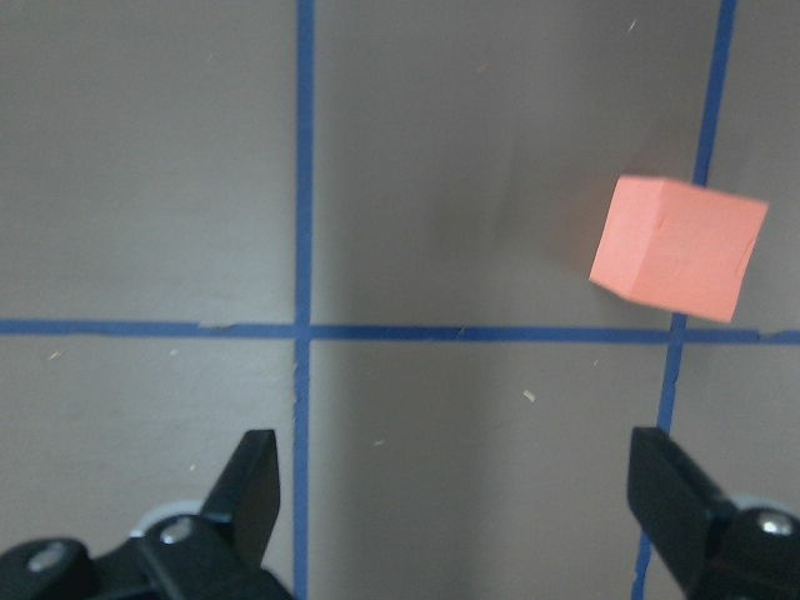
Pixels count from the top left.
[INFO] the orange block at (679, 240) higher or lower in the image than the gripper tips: higher
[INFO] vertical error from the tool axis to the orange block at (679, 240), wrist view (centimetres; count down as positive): -3.7
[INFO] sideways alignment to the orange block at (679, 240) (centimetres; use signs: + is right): 12.5
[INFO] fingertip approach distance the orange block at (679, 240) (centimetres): 15.9
